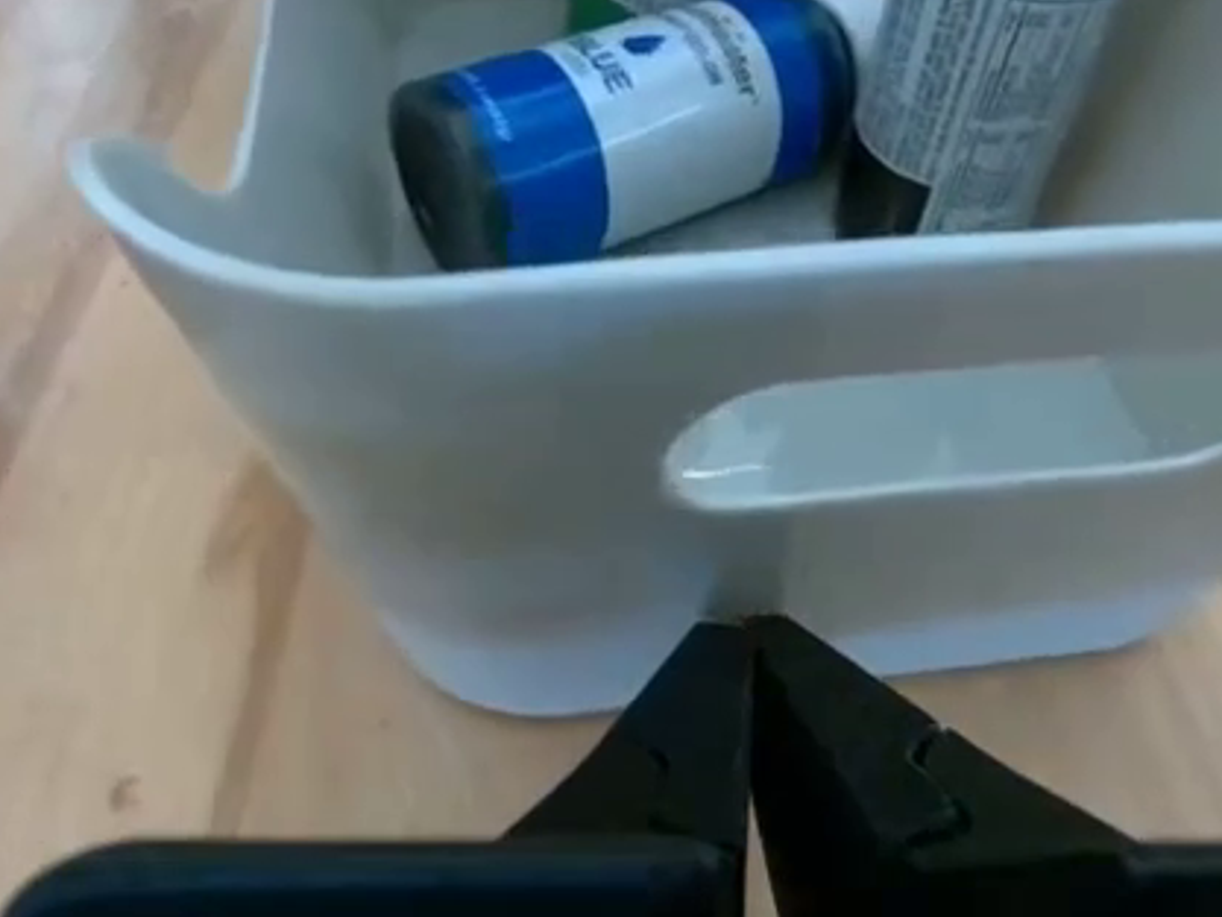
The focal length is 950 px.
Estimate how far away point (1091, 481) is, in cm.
9.4
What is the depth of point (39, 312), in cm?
17.4
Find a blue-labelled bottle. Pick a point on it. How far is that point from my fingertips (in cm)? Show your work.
Where the fingertips would meet: pixel (743, 641), depth ≈ 10.9 cm
Blue-labelled bottle: pixel (584, 139), depth ≈ 15.4 cm
Ahead = object depth - fingertip depth = 15.4 - 10.9 = 4.5 cm
Right of the fingertips ≈ -2.1 cm
Down from the fingertips ≈ -7.4 cm
Total distance = √(ahead² + right² + down²) = √(4.5² + (-2.1)² + (-7.4)²) = 8.9 cm
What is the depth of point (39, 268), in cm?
18.1
